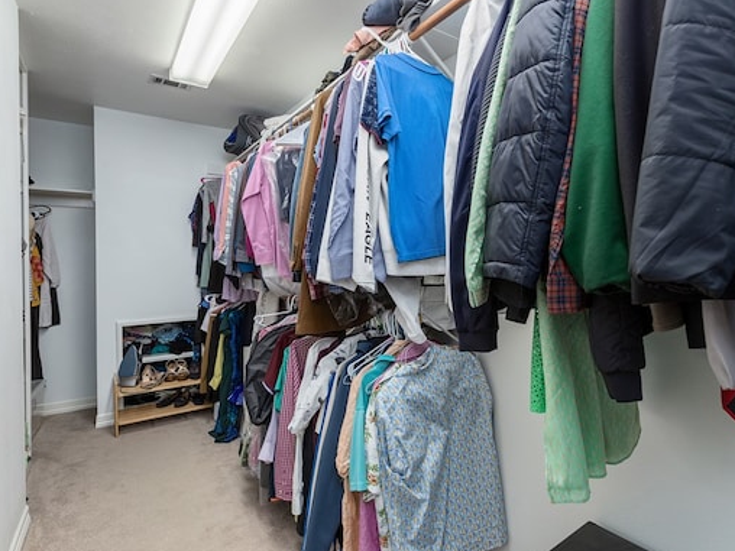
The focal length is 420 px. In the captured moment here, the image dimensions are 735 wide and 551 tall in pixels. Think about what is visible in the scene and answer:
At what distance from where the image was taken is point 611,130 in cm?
56

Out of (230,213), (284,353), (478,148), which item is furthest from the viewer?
(230,213)

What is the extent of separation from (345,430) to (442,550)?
1.74 ft

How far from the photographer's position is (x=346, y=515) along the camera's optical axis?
4.73ft

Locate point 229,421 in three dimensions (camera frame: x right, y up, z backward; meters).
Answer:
(-0.95, -1.02, -3.05)

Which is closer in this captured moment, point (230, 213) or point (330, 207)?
point (330, 207)

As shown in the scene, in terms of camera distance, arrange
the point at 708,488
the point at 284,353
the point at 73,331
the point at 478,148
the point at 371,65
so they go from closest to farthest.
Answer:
the point at 478,148 → the point at 708,488 → the point at 371,65 → the point at 284,353 → the point at 73,331

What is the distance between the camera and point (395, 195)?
121 cm

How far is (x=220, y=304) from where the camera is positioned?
3327mm

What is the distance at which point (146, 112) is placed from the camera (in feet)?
11.4

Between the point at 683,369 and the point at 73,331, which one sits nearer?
the point at 683,369

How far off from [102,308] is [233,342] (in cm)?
117

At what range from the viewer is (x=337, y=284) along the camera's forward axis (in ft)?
4.35

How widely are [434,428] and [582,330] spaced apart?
2.51 feet

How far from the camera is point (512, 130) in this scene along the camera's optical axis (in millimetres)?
643

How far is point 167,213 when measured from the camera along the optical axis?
366 centimetres

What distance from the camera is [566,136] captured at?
2.00 ft

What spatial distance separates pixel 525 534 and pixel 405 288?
100cm

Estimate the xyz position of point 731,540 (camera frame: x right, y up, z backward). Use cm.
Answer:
(84, -61, -93)

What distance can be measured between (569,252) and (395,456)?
989 mm

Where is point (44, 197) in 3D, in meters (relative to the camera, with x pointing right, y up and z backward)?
(-2.63, 0.65, -3.66)

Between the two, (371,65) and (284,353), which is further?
(284,353)

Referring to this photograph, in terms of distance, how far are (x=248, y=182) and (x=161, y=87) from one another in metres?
1.25
